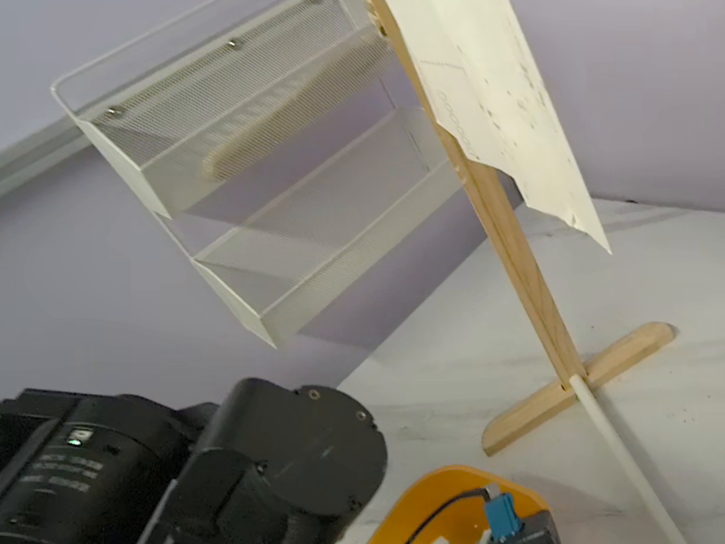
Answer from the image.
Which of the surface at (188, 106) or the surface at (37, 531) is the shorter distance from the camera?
The surface at (37, 531).

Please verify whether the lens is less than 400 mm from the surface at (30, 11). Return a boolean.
False

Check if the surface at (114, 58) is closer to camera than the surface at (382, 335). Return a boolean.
True

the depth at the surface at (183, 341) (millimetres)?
793 mm.

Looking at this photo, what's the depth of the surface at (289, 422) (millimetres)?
274 mm.

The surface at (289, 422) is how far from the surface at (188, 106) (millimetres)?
534 mm.

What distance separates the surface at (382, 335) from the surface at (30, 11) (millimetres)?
513 mm.

